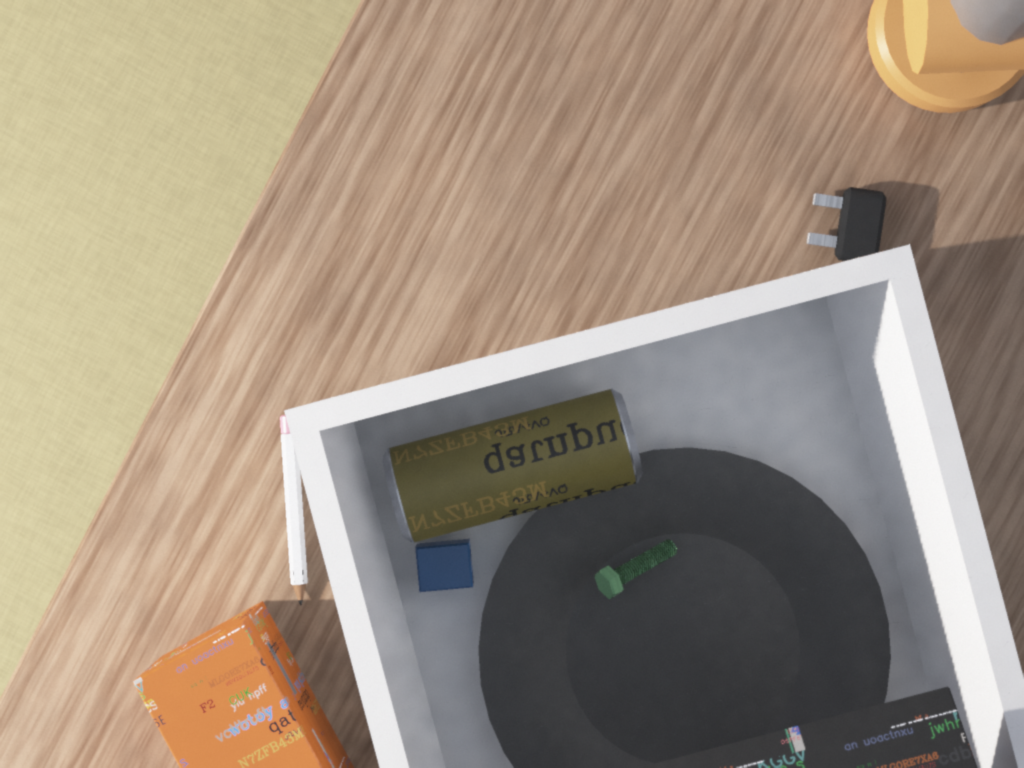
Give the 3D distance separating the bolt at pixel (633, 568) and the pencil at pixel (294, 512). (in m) They're about 0.19 metres apart.
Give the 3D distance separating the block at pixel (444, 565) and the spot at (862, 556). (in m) They're about 0.23 metres apart.
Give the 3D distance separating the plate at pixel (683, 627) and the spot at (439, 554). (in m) They're about 0.14 metres apart.
